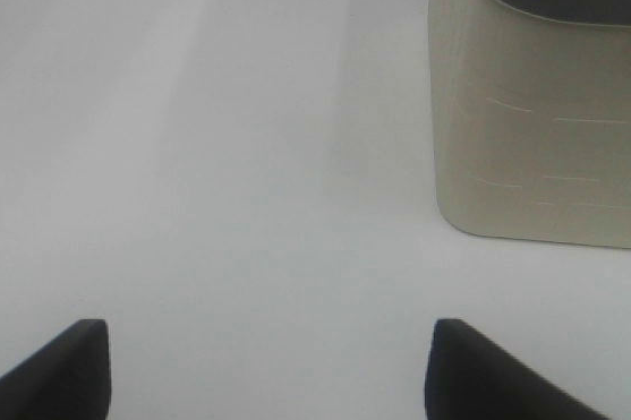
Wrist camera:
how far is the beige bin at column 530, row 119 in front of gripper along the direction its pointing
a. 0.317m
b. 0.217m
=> b. 0.217m
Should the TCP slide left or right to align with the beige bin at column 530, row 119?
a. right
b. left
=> a. right
